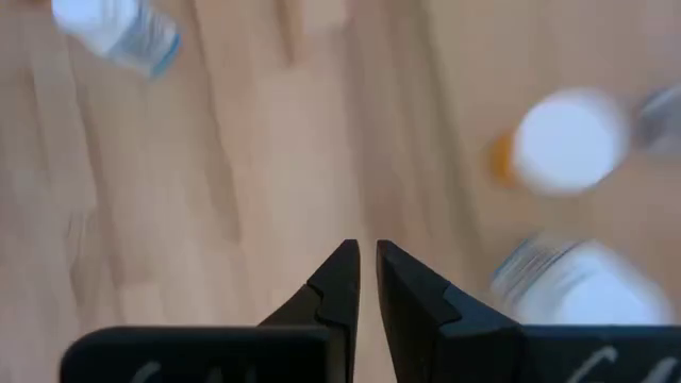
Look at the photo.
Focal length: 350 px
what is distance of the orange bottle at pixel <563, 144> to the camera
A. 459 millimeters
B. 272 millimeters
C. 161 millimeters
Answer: C
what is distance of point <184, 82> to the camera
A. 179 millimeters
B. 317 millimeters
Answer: B
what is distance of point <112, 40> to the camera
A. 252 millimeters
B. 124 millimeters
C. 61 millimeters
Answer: A
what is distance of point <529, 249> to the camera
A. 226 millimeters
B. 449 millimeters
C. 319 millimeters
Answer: A
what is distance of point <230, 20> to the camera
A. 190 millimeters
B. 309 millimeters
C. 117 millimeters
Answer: B
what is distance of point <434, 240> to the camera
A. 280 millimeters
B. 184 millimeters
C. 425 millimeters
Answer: A
